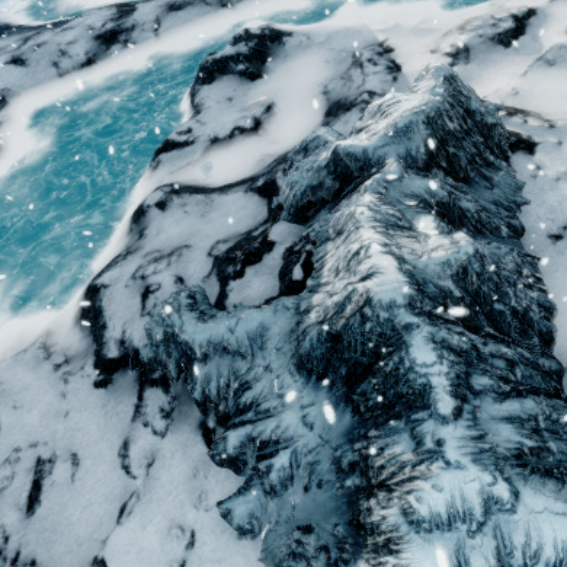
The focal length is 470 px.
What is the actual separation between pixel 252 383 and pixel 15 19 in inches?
545

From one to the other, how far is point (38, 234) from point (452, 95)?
5.65 m

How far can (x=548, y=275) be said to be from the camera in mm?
3640

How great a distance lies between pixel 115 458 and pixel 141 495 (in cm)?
42

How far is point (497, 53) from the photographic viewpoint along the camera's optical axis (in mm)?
5301

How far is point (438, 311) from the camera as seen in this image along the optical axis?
274cm

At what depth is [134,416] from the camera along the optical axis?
12.8 feet

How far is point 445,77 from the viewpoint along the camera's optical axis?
3.83 meters

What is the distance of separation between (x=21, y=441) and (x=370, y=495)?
121 inches

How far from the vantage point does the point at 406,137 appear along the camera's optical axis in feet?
11.6

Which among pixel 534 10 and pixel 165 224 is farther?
pixel 534 10

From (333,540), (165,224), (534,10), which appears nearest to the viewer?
(333,540)

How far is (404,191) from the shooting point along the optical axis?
11.1 feet

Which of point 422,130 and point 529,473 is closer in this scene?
point 529,473

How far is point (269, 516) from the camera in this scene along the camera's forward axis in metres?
3.19

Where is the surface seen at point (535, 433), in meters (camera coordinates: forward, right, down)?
(2.53, 1.35, 0.79)

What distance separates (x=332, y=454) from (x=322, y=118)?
4.13 meters

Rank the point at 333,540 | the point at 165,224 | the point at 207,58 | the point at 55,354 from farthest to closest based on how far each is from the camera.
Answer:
the point at 207,58 → the point at 165,224 → the point at 55,354 → the point at 333,540

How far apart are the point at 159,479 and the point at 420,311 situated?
231cm

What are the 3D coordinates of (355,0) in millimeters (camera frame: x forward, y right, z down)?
(7656, 1249, -4910)

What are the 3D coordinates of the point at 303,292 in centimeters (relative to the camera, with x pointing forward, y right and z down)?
(346, 15, 6)

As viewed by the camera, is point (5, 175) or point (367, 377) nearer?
point (367, 377)

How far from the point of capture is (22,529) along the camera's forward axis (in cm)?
362
